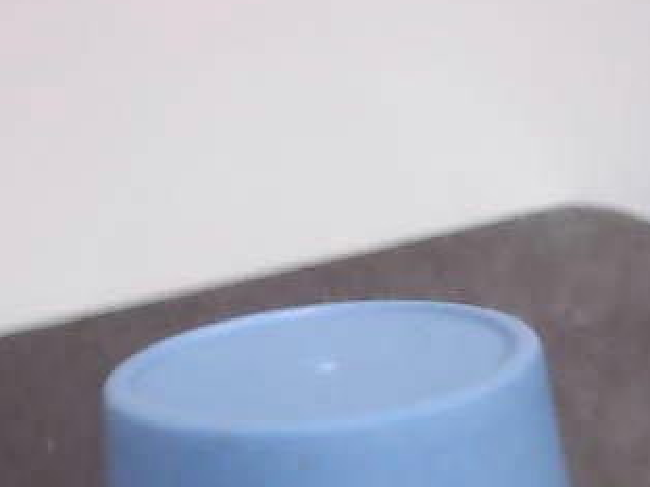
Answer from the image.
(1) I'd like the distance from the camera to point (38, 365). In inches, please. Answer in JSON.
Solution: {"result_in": 23.3}
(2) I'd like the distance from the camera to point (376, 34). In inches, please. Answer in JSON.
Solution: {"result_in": 27.6}
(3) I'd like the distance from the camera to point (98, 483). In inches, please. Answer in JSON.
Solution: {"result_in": 19.0}
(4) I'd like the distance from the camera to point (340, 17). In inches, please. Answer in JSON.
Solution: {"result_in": 26.8}
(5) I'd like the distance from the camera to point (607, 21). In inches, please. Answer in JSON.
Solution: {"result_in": 32.4}
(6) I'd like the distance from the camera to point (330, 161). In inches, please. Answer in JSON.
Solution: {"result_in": 28.5}
